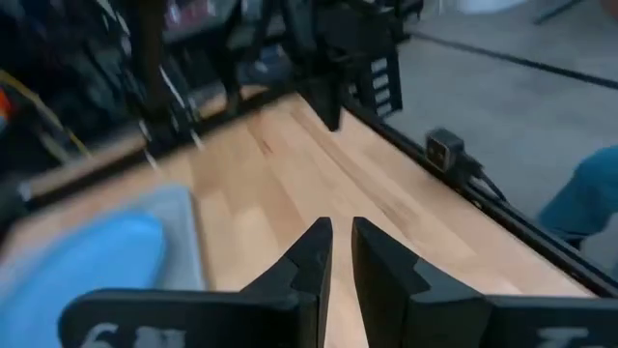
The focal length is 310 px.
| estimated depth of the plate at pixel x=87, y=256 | 50.7 cm. |
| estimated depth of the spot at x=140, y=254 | 48.0 cm. |
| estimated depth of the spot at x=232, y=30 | 112.0 cm. |
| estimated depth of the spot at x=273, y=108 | 76.7 cm. |
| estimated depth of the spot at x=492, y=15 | 277.6 cm. |
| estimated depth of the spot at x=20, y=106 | 209.1 cm. |
